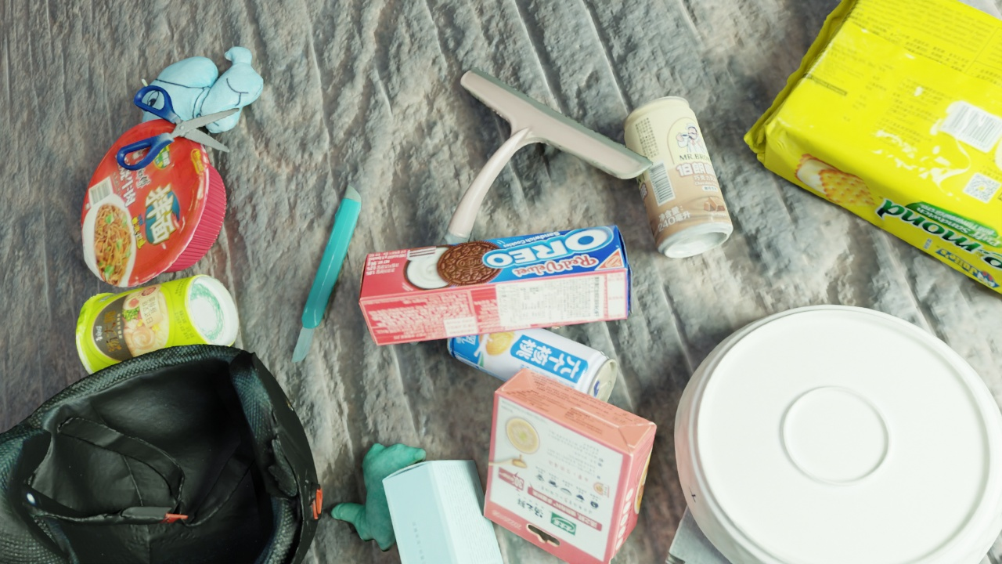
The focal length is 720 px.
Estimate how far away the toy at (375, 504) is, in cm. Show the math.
Opposite edges: (398, 443), (363, 540)
Real span ≈ 9.1 cm
Span in the image = √((398 - 363)² + (540 - 443)²) = 103 px
Distance = focal length × real span / span in the image = 720 × 9.1 / 103 = 63.6 cm
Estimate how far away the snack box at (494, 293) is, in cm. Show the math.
Opposite edges: (359, 300), (630, 271)
Real span ≈ 21.6 cm
Span in the image = √((630 - 359)² + (300 - 271)²) = 273 px
Distance = focal length × real span / span in the image = 720 × 21.6 / 273 = 57.0 cm
